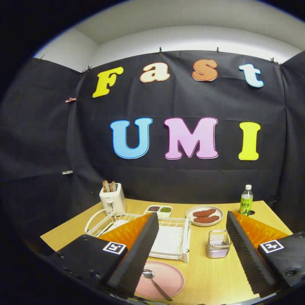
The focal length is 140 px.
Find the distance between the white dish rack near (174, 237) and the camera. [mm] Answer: 481 mm.
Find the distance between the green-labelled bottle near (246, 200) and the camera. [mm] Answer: 499 mm.
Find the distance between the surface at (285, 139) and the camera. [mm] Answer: 670 mm.
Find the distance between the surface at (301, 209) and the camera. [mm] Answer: 433 mm.
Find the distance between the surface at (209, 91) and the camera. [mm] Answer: 817 mm.
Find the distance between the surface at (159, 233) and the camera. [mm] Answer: 526 mm.
